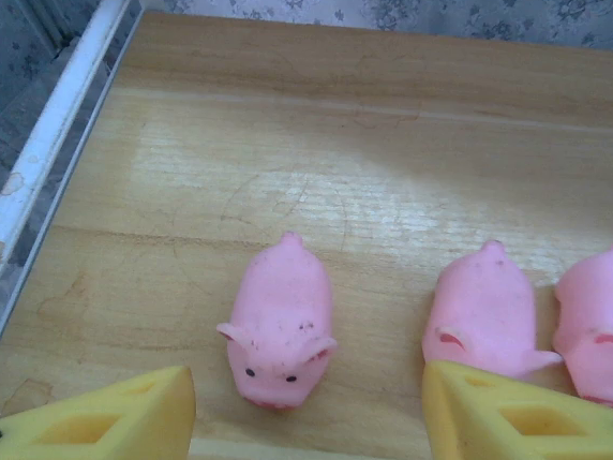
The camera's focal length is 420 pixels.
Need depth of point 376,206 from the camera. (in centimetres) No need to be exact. 16 cm
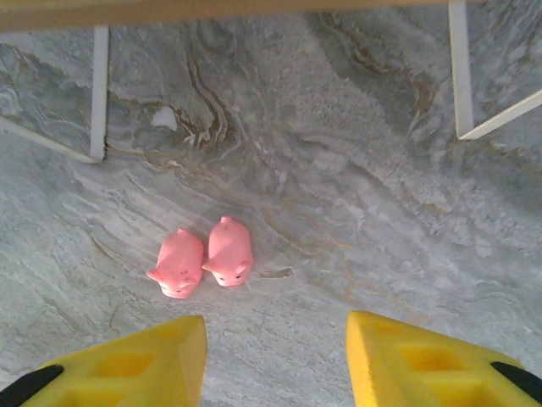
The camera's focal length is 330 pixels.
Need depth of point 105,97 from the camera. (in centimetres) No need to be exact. 26 cm
